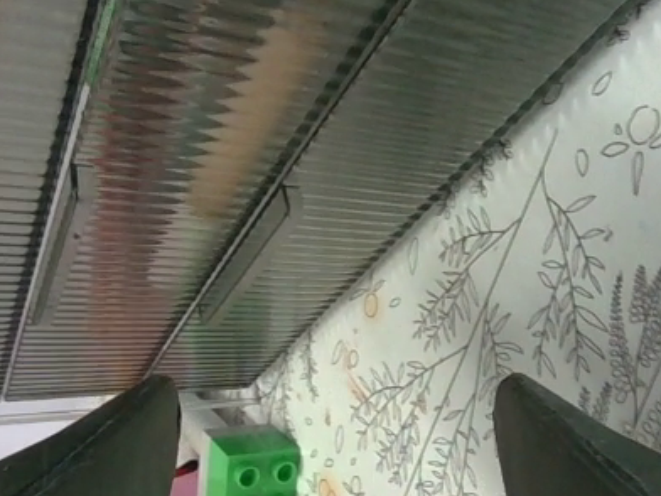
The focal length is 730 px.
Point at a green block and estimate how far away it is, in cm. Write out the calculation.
Pixel: (252, 461)
Edges: (203, 480), (298, 476)
Apparent size = √((298 − 203)² + (480 − 476)²) = 95 px
Physical size ≈ 3.8 cm
Distance from the camera = focal length × physical size / apparent size = 730 × 3.8 / 95 = 29.2 cm
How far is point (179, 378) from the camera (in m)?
0.293
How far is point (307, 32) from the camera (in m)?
0.137
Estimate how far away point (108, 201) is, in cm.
17.2
